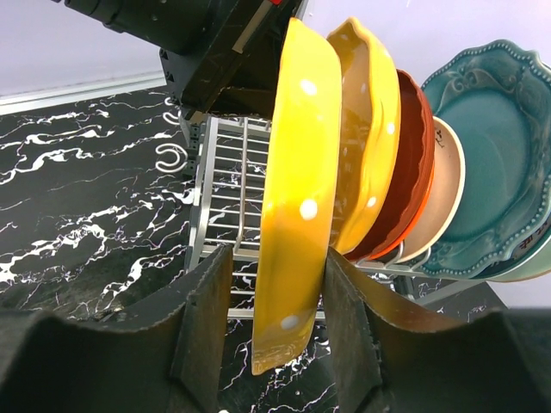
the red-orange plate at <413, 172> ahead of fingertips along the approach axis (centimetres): 8.7
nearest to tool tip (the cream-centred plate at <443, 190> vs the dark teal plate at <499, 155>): cream-centred plate
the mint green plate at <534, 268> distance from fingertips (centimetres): 23.2
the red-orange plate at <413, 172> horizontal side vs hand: right
